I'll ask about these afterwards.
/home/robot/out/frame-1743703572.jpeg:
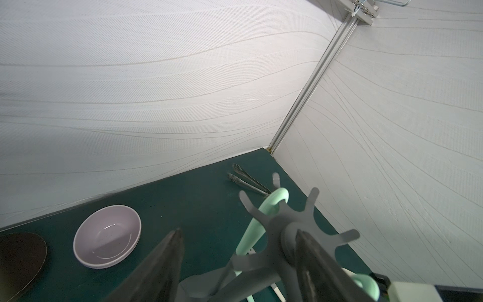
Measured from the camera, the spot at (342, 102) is 59.4 cm away.
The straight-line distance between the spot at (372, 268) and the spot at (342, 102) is 56.4 cm.
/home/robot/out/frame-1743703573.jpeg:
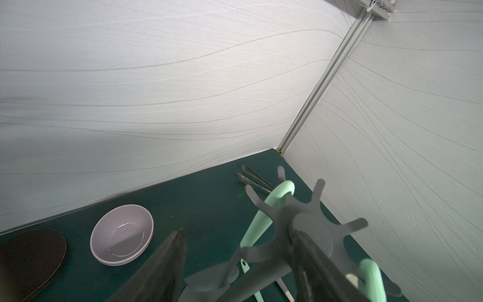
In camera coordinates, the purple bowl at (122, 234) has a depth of 39.2 cm.
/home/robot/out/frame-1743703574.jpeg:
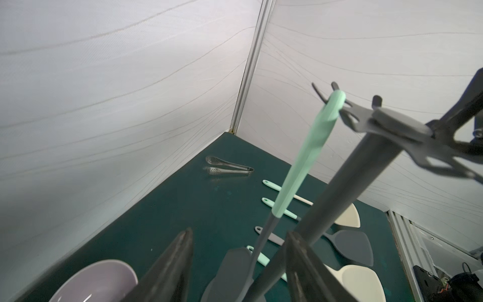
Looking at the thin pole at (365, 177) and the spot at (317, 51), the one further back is the spot at (317, 51).
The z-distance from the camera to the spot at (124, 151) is 34.3 cm.
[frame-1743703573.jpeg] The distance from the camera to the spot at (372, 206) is 58.3 cm.
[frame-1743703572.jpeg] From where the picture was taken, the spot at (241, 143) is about 69.3 cm away.
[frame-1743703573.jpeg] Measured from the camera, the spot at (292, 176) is 72.7 cm away.
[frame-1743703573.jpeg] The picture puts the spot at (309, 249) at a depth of 7.6 cm.
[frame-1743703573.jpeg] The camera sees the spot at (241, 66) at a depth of 41.1 cm.
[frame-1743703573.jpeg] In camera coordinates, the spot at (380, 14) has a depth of 45.4 cm.
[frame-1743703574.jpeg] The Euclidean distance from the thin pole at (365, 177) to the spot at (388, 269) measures 60.0 cm.
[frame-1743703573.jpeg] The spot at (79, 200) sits 42.0 cm from the camera.
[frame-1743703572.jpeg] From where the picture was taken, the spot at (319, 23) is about 47.8 cm away.
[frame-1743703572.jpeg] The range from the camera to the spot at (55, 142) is 31.3 cm.
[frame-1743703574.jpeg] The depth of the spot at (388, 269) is 47.6 cm.
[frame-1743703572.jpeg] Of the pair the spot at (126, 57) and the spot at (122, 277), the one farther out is the spot at (122, 277).
